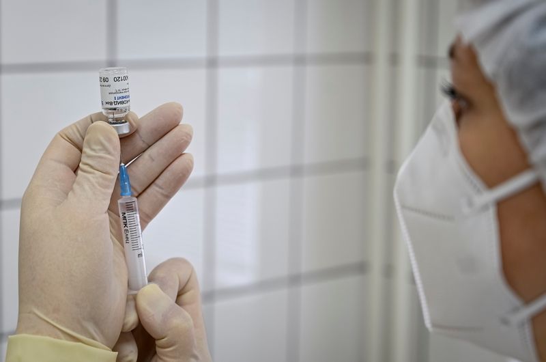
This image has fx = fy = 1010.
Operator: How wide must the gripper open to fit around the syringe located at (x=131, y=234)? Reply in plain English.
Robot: About 1.3 centimeters, judging by the image.
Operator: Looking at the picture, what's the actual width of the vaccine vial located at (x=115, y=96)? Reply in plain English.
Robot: The vaccine vial located at (x=115, y=96): about 1.8 centimeters.
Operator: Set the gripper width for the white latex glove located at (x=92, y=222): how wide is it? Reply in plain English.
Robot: 8.0 centimeters or so.
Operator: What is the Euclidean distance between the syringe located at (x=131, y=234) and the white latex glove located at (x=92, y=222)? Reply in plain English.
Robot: 3.5 centimeters or so.
